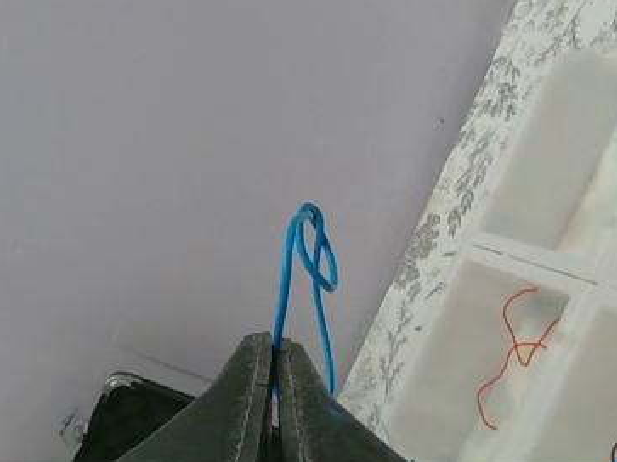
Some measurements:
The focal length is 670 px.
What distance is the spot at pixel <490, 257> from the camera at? 0.450 metres
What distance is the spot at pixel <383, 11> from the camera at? 0.643 metres
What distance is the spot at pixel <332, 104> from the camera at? 0.637 metres
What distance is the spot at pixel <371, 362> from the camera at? 0.648 metres
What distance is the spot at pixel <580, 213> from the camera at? 0.500 metres
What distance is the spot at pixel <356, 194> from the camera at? 0.661 metres
